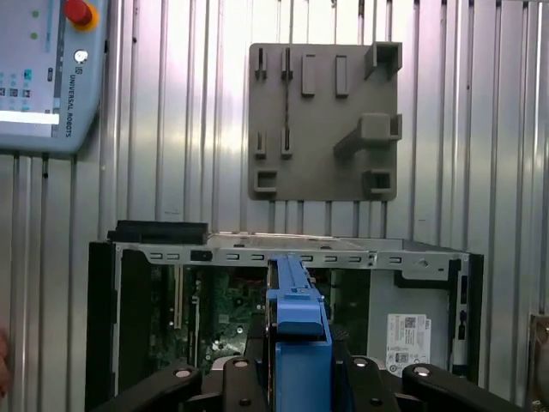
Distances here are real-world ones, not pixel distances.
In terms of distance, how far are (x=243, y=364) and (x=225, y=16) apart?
0.496 metres

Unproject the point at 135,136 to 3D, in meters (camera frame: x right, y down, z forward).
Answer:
(-0.192, -0.103, 0.478)

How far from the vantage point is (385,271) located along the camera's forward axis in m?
0.324

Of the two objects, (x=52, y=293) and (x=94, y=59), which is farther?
(x=52, y=293)

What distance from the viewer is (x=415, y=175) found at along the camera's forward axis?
48.8 centimetres

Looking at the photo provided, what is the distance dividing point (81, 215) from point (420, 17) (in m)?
0.563

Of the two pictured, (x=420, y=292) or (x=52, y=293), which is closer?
(x=420, y=292)

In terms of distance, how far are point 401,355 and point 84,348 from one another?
42.2 centimetres

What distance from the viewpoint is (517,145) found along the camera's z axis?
19.37 inches

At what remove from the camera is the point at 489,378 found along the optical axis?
49.1 cm

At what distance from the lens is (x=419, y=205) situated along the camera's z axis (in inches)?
19.20

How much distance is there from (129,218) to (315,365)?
1.370 feet

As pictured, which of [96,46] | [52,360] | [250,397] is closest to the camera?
[250,397]

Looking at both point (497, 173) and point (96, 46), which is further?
point (497, 173)

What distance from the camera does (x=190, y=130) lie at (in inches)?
19.04

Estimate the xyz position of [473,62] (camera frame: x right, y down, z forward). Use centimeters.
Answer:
(29.2, -21.5, 49.1)

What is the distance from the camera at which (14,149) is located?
47.3 centimetres

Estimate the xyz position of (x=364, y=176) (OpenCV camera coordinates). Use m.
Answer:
(0.126, -0.046, 0.464)

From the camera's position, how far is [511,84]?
492 millimetres

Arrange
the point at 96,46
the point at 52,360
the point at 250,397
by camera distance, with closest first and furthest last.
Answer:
the point at 250,397, the point at 96,46, the point at 52,360

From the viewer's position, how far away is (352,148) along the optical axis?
1.375ft

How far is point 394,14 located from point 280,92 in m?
0.203

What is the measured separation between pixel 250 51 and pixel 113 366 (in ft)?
1.365
